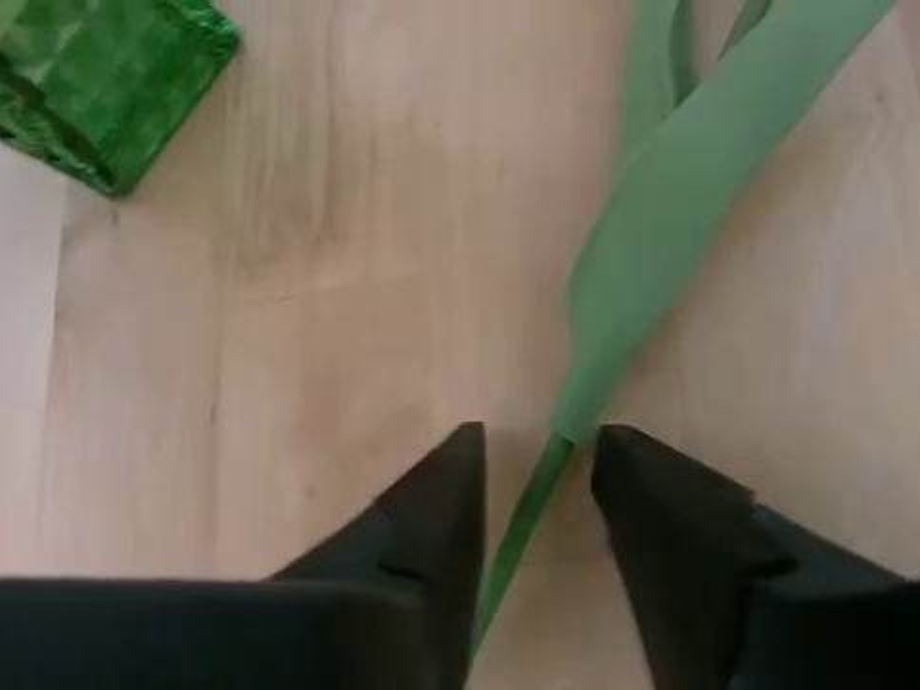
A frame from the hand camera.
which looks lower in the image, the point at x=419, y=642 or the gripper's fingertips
the point at x=419, y=642
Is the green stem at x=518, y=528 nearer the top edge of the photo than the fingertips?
no
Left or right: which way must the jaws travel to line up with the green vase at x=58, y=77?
left
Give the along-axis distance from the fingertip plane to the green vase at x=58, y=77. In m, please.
0.042
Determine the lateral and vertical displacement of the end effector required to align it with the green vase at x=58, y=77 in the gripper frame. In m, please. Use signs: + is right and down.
[-0.100, -0.065]
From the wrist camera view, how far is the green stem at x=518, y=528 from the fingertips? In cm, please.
1.3
